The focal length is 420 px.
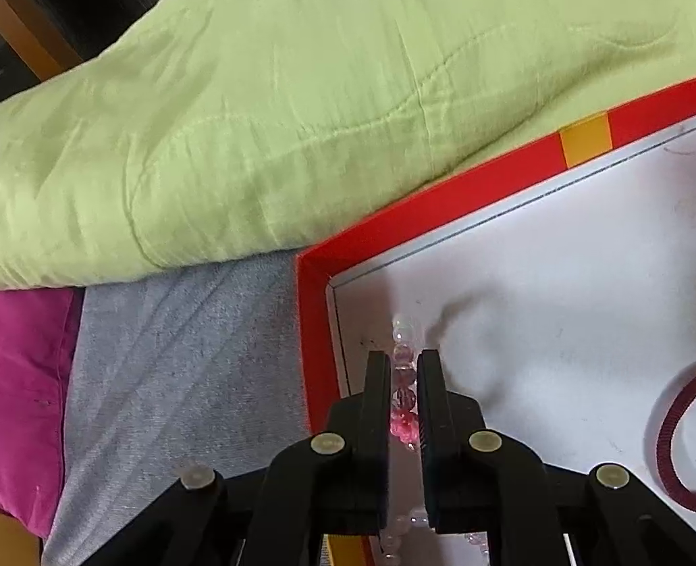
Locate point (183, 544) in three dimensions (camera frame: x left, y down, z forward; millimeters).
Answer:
(28, 43, 55)

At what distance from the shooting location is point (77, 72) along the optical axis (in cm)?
26.4

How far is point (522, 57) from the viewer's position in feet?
0.476

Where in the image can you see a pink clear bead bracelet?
(404, 400)

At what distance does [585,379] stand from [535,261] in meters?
0.054

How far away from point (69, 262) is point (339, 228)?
16.1 centimetres

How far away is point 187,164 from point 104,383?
0.189m

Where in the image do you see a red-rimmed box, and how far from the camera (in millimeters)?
(687, 104), 130 millimeters

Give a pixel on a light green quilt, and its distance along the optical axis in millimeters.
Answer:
[397,62], 153 millimeters

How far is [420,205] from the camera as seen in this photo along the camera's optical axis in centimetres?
17.0

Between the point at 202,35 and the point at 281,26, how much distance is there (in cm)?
11.9

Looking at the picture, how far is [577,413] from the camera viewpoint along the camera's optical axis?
121 millimetres

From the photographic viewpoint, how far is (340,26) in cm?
16.1

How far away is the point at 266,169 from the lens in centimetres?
17.1

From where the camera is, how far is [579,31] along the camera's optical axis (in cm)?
13.7

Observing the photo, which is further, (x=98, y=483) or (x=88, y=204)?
(x=98, y=483)

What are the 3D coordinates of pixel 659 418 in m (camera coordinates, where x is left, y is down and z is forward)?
(-0.102, 0.048, 0.104)

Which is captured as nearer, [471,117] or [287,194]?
[471,117]

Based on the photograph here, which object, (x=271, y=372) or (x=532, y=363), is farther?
(x=271, y=372)

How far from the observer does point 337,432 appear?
3.51 inches
